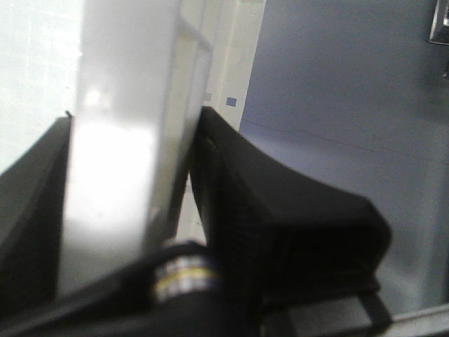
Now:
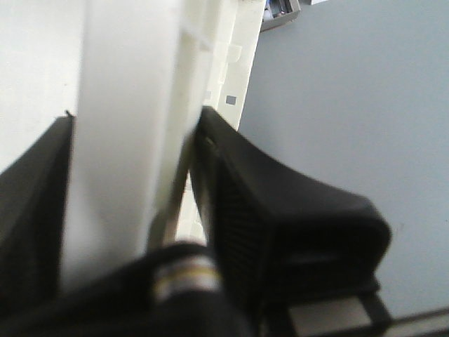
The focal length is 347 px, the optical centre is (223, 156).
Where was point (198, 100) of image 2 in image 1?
[198, 100]
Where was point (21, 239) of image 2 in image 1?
on the gripper
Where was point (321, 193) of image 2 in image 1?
on the gripper
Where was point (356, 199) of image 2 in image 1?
on the gripper
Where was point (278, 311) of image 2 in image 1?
on the gripper
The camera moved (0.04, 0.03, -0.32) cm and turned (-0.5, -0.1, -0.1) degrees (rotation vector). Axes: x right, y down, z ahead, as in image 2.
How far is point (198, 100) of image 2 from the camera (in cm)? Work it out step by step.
Same point in image 1: (198, 100)
Lens distortion: small
Corrected for the turn = (198, 100) rotated by (0.5, 0.1, 0.1) degrees = (199, 97)
Shift in y = 97 - 100 = -3 px, too small to triangulate
Depth by eye ≈ 10.6 cm
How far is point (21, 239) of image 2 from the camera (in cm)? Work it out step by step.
Same point in image 1: it moves with the camera, so can't triangulate
Depth by eye ≈ 6.5 cm
